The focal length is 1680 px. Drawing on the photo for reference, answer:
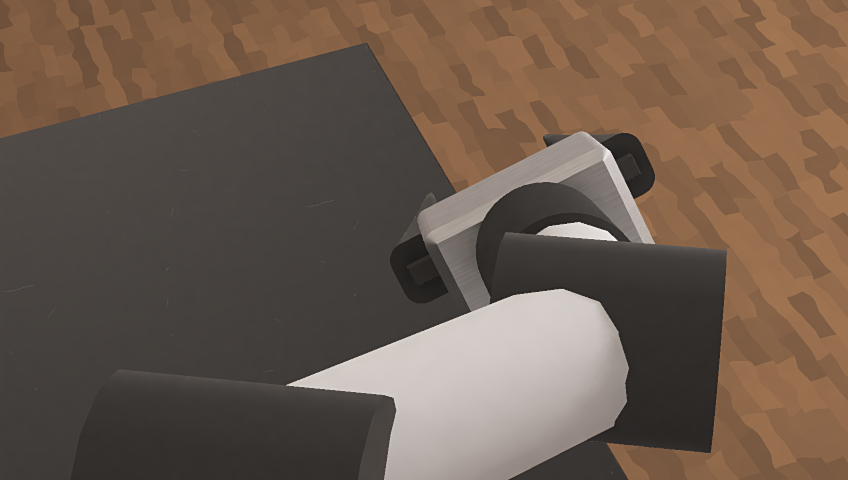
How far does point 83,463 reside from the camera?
1.210 ft

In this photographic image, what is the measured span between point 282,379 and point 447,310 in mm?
133

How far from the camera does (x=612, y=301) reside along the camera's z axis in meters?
0.459

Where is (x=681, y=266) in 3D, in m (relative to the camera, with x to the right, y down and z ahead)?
(0.071, 0.007, 0.465)

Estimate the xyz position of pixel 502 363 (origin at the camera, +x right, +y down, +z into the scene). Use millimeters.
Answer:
(20, 31, 427)

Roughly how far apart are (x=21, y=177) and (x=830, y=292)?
3.742 feet

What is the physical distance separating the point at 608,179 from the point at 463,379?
218 mm

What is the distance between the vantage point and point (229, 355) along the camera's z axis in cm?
120.4

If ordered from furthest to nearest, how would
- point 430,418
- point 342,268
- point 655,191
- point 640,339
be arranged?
point 655,191
point 342,268
point 640,339
point 430,418

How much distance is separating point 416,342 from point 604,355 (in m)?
0.055

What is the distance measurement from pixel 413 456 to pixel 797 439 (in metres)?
1.622

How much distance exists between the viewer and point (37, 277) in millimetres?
1275

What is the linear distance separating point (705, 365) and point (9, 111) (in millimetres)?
2160

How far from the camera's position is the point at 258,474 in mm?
363

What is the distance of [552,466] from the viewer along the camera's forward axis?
1.114 m

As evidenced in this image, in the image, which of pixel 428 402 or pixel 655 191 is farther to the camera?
pixel 655 191

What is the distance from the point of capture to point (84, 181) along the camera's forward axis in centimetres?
135.5

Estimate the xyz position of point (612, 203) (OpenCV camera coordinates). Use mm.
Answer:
(70, -14, 622)

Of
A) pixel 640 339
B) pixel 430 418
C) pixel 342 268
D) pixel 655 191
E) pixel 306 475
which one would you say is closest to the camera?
pixel 306 475

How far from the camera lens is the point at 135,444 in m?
0.369

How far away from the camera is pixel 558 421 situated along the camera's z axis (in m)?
0.437
